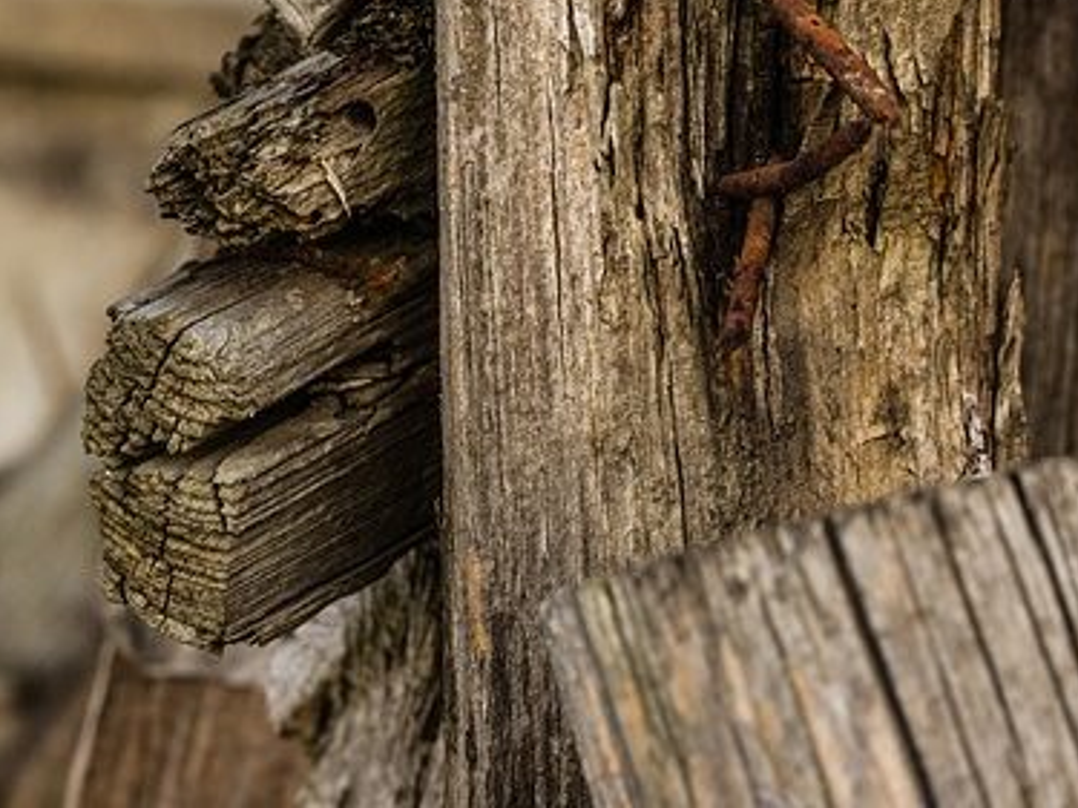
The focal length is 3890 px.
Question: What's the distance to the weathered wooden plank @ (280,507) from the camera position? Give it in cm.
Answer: 88.7 centimeters

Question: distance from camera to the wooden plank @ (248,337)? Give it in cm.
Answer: 87.1 centimeters

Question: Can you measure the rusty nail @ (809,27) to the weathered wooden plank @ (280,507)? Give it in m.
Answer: 0.166 meters

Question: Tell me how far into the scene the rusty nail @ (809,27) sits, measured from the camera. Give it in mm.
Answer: 838 millimeters

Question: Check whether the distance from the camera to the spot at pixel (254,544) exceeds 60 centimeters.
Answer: yes

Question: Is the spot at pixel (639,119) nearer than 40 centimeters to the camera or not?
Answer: no

